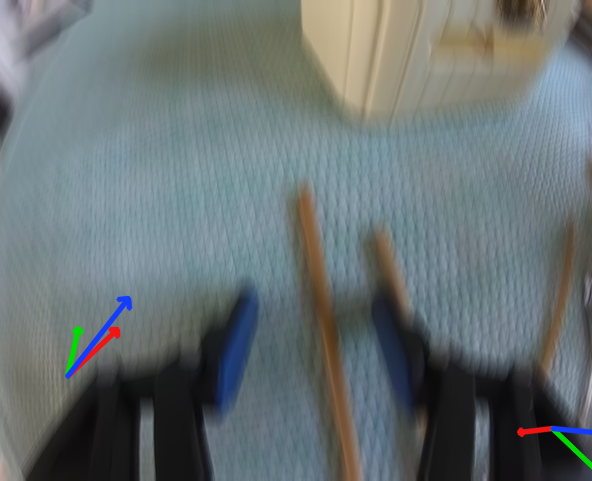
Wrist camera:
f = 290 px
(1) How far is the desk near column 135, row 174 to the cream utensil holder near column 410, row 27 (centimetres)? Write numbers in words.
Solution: seventeen centimetres
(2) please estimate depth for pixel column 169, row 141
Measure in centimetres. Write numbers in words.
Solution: sixteen centimetres
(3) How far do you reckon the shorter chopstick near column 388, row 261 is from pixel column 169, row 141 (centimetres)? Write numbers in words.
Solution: fourteen centimetres
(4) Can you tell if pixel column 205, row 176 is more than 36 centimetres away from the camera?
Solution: no
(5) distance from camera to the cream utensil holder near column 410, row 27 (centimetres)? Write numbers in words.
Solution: ten centimetres
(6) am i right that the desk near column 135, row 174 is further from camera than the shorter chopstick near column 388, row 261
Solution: yes
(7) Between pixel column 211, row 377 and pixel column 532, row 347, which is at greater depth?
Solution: pixel column 532, row 347
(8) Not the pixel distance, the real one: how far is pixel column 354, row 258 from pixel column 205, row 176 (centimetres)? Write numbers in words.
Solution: nine centimetres
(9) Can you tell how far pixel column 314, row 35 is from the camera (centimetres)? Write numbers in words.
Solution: sixteen centimetres
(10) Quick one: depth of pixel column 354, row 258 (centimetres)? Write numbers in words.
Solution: thirteen centimetres
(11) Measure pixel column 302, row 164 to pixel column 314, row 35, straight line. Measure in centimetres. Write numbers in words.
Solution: nine centimetres
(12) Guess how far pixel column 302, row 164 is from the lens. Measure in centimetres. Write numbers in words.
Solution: fifteen centimetres
